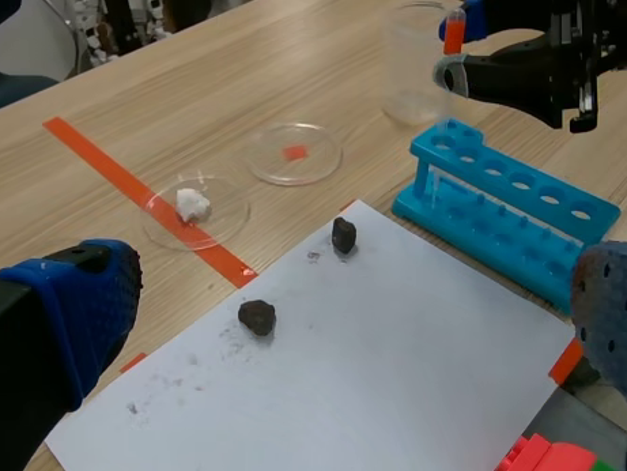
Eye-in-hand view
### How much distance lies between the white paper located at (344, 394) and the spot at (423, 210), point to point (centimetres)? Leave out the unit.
17.0

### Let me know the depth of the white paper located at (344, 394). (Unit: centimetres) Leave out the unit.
33.6

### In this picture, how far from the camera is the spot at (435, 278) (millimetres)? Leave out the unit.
404

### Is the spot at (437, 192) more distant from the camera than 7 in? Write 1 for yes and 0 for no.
1

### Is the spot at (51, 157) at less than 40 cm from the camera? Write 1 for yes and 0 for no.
0

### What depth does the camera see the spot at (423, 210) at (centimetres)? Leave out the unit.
43.4

